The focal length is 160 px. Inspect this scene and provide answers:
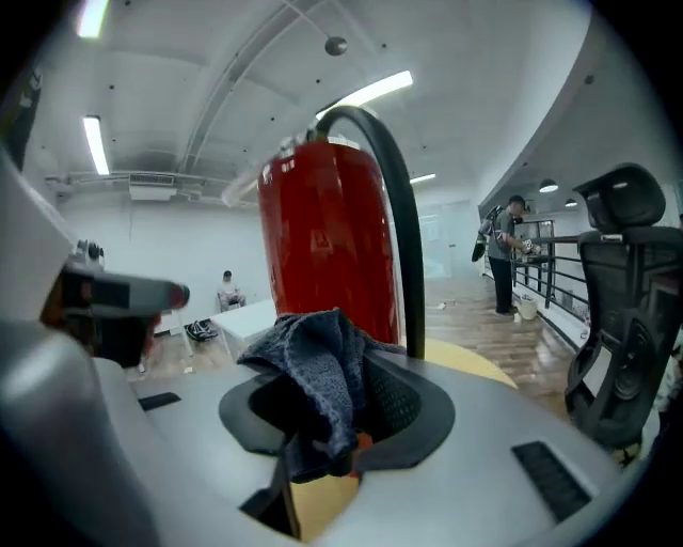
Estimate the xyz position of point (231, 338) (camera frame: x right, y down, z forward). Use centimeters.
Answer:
(-74.1, 46.1, 94.5)

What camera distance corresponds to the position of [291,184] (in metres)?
0.12

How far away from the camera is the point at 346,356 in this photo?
0.294 feet

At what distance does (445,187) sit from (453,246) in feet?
5.90

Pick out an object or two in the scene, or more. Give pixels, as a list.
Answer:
- dark blue cloth [319,369]

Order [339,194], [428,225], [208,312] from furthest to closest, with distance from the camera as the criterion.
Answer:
[428,225] > [208,312] > [339,194]

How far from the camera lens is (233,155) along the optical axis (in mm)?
2757

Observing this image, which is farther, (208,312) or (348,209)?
(208,312)

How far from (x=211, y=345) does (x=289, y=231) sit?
119.09 inches

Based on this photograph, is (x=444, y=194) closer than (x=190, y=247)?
No

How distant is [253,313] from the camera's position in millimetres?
926

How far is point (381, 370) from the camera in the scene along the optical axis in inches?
3.02

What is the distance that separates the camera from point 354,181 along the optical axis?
11.4 centimetres

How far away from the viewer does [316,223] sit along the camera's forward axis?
11.7 centimetres

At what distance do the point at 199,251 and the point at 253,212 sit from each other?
188.4cm

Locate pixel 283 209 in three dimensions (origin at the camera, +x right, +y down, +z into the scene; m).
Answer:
(-0.045, -0.050, 0.123)

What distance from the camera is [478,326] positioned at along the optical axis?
1578 mm

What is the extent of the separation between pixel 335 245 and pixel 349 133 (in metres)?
4.11
